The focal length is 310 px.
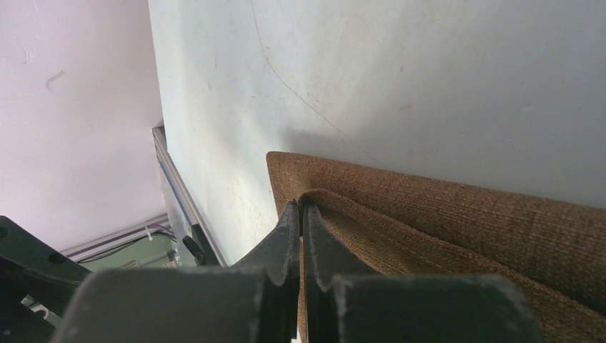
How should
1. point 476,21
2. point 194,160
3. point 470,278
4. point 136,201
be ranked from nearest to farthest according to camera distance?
point 470,278
point 476,21
point 194,160
point 136,201

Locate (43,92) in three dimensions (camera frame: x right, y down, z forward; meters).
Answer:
(-0.358, -0.108, 0.415)

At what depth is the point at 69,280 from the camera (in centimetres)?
18.9

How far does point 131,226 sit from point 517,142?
0.799 m

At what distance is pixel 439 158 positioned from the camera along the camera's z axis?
0.335 ft

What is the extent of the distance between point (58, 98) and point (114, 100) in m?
0.070

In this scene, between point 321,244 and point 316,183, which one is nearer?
point 321,244

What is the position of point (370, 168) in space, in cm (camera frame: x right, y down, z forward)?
(2.6, -0.1, 12.4)

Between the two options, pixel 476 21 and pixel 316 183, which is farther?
pixel 316 183

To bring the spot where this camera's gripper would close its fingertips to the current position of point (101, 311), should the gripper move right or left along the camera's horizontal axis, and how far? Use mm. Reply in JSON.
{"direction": "left", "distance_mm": 19}

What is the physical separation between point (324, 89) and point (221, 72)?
120 mm

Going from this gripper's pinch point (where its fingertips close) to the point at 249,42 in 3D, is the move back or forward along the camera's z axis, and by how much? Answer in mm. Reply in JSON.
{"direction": "forward", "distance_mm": 33}

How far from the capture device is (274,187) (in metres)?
0.176

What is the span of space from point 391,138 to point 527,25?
0.054m

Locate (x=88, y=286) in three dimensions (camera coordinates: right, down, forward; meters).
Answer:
(-0.023, 0.012, 0.032)

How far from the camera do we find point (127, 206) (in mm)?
665

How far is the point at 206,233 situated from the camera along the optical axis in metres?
0.437

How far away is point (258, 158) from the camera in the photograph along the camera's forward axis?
0.221 m

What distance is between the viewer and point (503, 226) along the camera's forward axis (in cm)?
8.1

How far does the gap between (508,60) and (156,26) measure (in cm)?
36.4

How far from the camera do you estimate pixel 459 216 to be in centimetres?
9.1

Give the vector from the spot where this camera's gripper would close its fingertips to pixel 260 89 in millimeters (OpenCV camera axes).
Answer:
(-26, -67, 40)

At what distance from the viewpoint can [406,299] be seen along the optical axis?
0.031 metres

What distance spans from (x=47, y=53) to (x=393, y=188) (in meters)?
0.478

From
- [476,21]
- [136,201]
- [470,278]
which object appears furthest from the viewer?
[136,201]

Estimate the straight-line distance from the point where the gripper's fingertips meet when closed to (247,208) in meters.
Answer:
0.132

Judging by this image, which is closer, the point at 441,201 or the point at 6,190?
the point at 441,201
